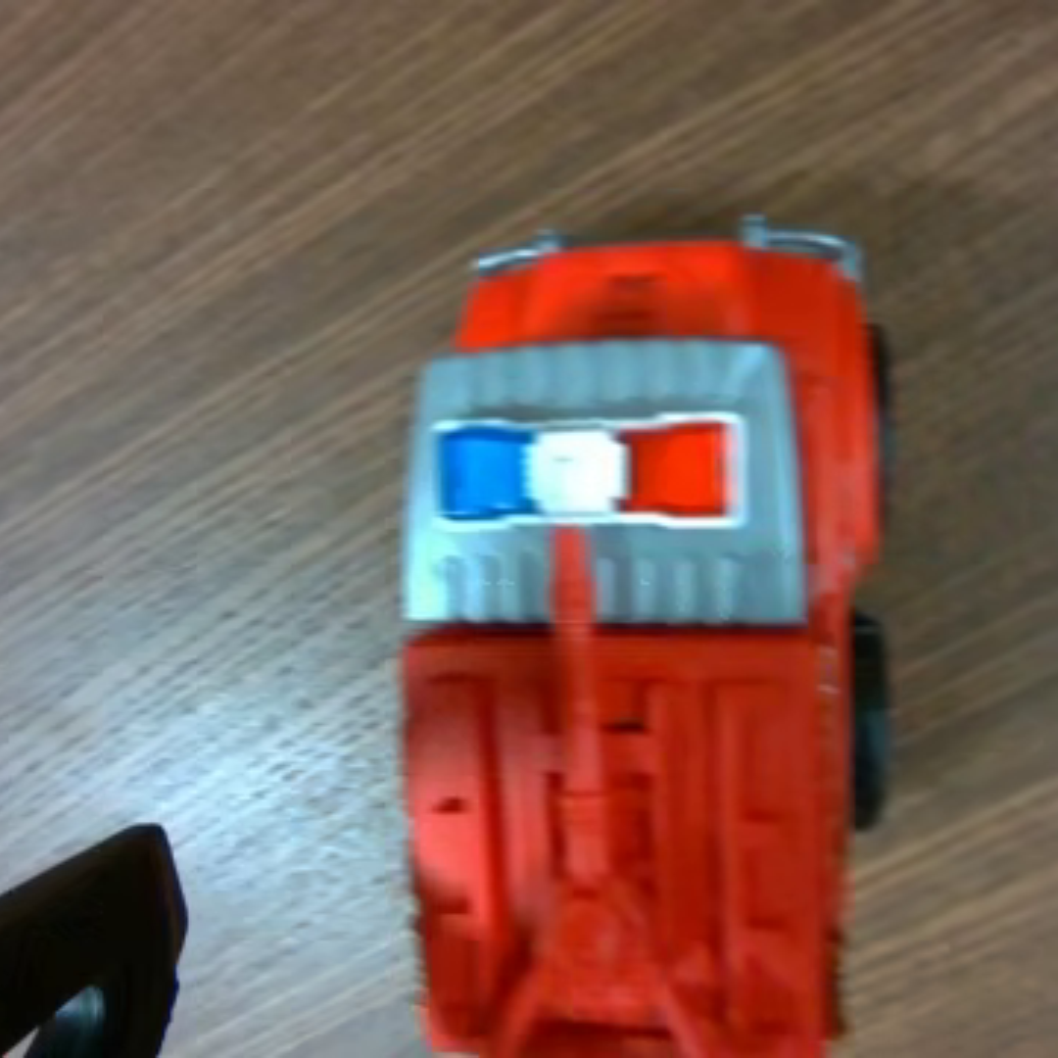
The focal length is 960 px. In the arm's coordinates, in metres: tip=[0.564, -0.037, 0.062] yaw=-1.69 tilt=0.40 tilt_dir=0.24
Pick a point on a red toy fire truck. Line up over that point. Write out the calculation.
Red toy fire truck: at (650, 695)
Spot straight below the gripper: (656, 875)
Offset right in the image ≈ 0.000 m
Offset up in the image ≈ 0.018 m
Image right, in the arm's axes = (cos(yaw), sin(yaw)) = (cos(-1.69), sin(-1.69)) = (-0.119, -0.993)
Image up, in the arm's axes = (-sin(yaw), cos(yaw)) = (0.993, -0.119)
Move = offset right × image right + offset up × image up = 0.000 × (-0.119, -0.993) + 0.018 × (0.993, -0.119) = (0.018, -0.002) m
Goal = tip + move = (0.564, -0.037) + (0.018, -0.002) = (0.582, -0.039) m
Length of the move = √(0.018² + (-0.002)²) = 0.018 m
Lined up before moving (within 0.02 m)? 0.018 < 0.02, so yes
